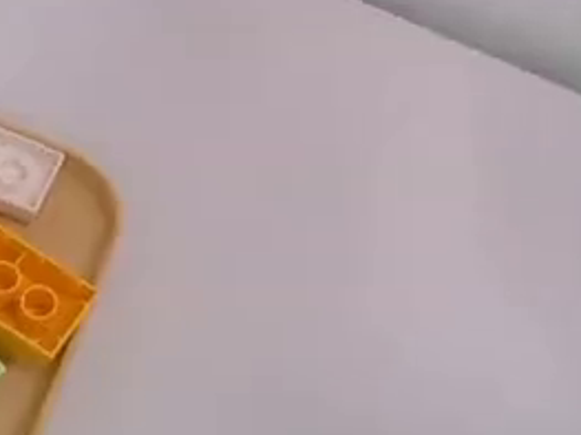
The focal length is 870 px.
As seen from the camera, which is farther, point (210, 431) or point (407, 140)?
point (407, 140)

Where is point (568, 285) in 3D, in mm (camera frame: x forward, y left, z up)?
(446, -141, -34)

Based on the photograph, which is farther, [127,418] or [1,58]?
[1,58]

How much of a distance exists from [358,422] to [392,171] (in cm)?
13.7

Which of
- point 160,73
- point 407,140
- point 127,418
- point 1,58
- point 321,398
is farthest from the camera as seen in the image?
point 407,140

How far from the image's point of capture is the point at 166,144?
15.83 inches

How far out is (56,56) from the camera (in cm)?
40.5

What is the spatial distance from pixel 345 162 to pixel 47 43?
158 mm

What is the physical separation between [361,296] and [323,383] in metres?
0.048

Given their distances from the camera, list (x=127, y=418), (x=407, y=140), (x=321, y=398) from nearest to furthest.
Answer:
(x=127, y=418), (x=321, y=398), (x=407, y=140)

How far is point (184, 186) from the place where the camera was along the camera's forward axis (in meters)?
0.393

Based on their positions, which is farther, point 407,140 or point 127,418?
point 407,140

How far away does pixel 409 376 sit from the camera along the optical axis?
384mm

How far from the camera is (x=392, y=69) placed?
487mm

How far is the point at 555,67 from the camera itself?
55.7 cm

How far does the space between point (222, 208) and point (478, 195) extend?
0.145 metres

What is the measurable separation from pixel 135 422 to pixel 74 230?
8.2 centimetres

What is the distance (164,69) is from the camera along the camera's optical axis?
0.425 m

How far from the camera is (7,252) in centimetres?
32.0

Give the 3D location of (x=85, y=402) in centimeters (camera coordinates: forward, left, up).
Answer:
(32.7, 7.6, -6.7)

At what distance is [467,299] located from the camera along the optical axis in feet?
1.373

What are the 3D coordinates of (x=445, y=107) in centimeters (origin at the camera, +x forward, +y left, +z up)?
(48.7, -8.7, 6.3)

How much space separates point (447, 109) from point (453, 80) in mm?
26
